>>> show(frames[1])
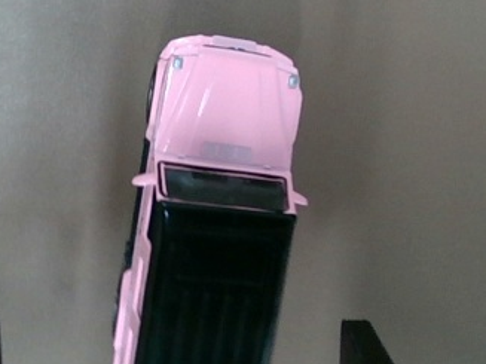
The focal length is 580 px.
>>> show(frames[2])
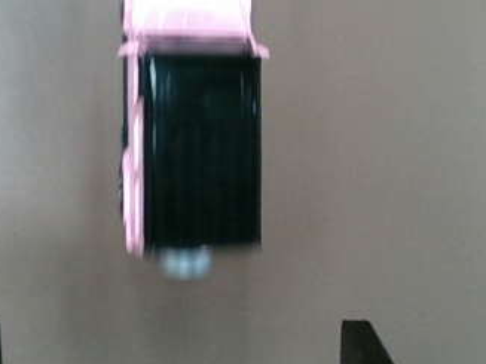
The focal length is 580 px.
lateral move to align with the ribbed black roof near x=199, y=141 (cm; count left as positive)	-0.8
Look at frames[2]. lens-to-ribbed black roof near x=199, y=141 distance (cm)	16.2
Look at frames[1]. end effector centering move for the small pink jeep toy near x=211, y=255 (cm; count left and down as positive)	-1.1, -2.1
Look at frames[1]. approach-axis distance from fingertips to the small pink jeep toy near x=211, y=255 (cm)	0.6
